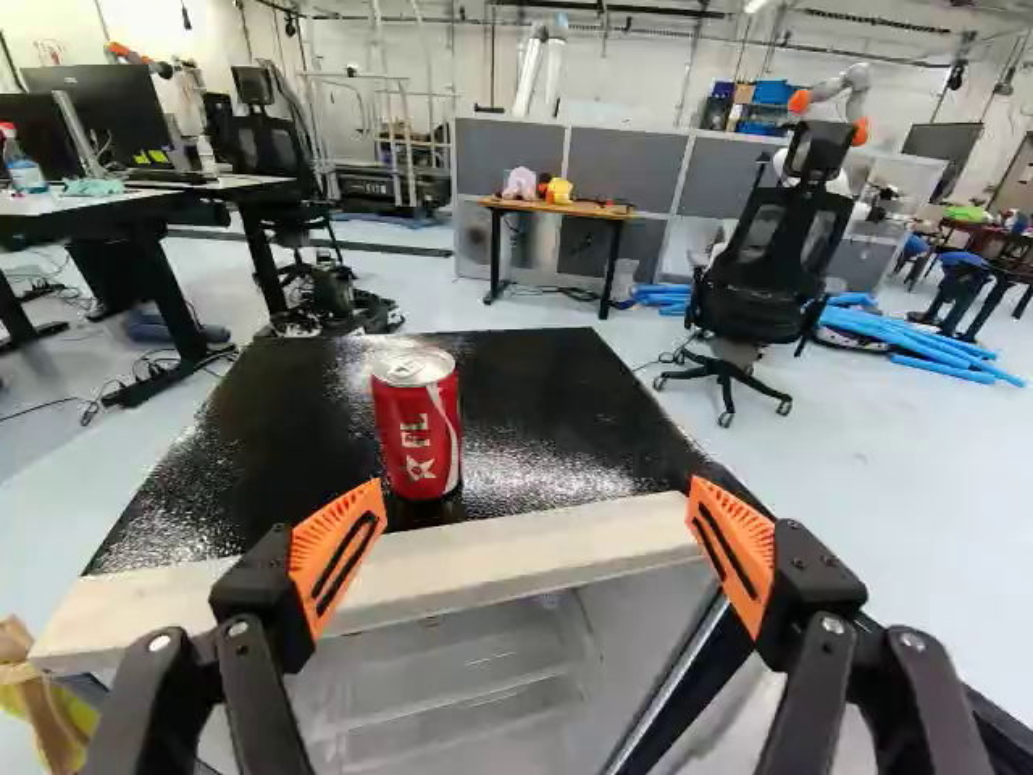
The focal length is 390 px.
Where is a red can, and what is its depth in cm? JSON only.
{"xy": [414, 380], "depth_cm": 25.6}
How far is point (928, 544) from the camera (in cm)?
131.0
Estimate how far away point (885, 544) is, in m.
1.304
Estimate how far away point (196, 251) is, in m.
3.562
